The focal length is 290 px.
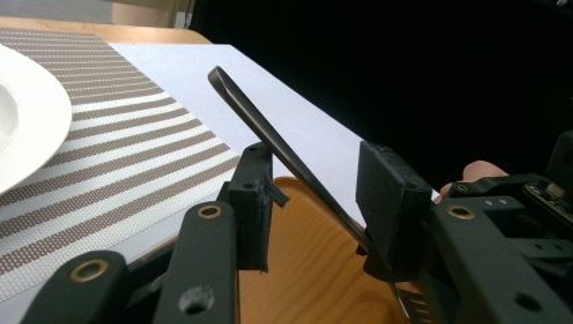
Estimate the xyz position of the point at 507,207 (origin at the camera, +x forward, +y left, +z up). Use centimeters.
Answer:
(14.4, -10.9, -2.2)

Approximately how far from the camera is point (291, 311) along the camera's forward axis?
0.202 metres

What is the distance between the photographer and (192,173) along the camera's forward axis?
26.9 cm

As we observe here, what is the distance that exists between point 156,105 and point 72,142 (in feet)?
0.332

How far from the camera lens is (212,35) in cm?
138.2

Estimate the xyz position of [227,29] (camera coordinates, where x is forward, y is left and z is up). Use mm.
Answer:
(1315, 265, 600)

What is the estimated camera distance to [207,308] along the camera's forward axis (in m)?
0.048

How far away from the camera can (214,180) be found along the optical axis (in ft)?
0.898

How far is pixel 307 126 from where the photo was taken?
1.438ft

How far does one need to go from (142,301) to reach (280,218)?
0.680 feet

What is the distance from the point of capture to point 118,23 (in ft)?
6.676

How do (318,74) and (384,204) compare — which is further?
(318,74)

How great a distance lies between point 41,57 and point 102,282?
14.17 inches

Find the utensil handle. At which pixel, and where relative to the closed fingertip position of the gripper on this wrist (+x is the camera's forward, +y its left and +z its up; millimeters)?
(270, 138), offset (-23, 15, 9)

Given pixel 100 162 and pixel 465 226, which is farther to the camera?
pixel 100 162

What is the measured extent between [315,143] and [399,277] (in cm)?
30.0

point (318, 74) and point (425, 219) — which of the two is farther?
point (318, 74)

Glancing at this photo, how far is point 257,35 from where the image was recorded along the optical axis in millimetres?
1224
